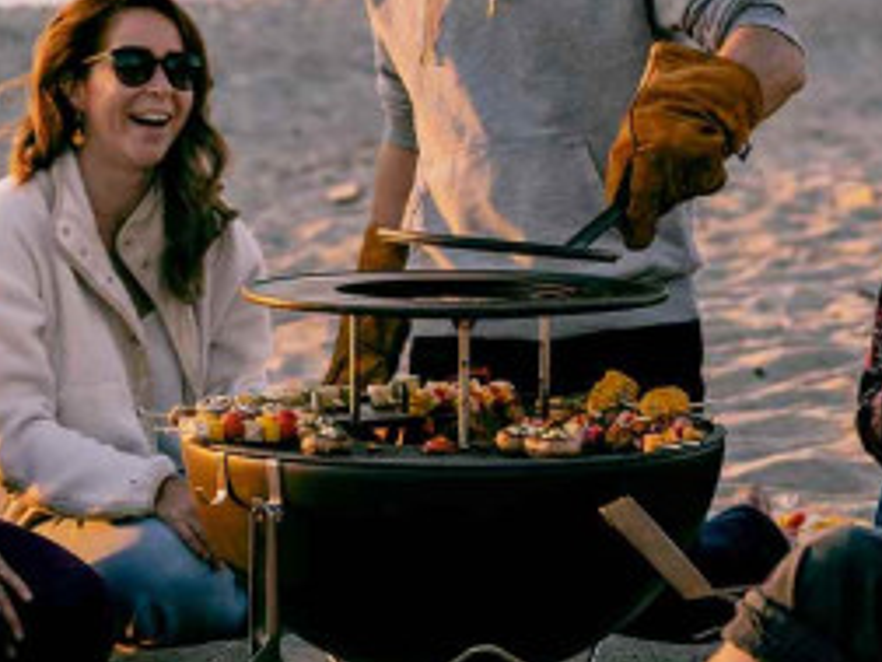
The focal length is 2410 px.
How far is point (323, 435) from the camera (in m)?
4.05
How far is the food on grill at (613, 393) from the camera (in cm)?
434.8
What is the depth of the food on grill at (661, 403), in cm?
424.6
